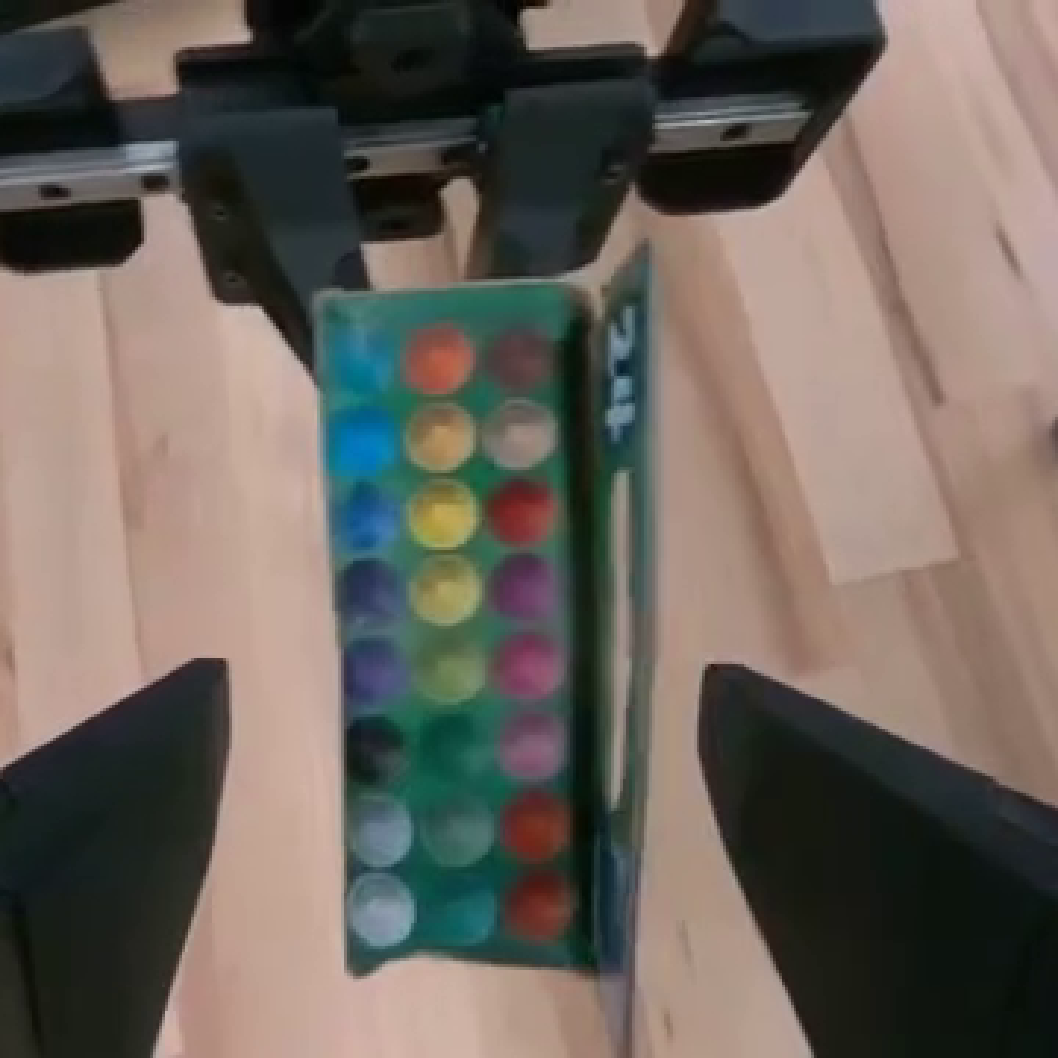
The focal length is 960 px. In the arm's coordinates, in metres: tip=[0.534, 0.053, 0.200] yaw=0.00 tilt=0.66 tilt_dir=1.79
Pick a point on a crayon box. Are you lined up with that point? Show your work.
Crayon box: at (462, 636)
Going straight down, the gripper lands at: (486, 702)
Gap right in the picture ≈ -0.003 m
Gap up in the picture ≈ 0.008 m
Picture right, in the arm's axes = (cos(yaw), sin(yaw)) = (cos(0.00), sin(0.00)) = (1.000, 0.000)
Picture up, in the arm's axes = (-sin(yaw), cos(yaw)) = (0.000, 1.000)
Move = gap right × picture right + gap up × picture up = -0.003 × (1.000, 0.000) + 0.008 × (0.000, 1.000) = (-0.003, 0.008) m
Target = tip + move = (0.534, 0.053) + (-0.003, 0.008) = (0.531, 0.061) m
Distance to move = √((-0.003)² + 0.008²) = 0.009 m
Lined up (within 0.02 m)? 0.009 < 0.02, so yes
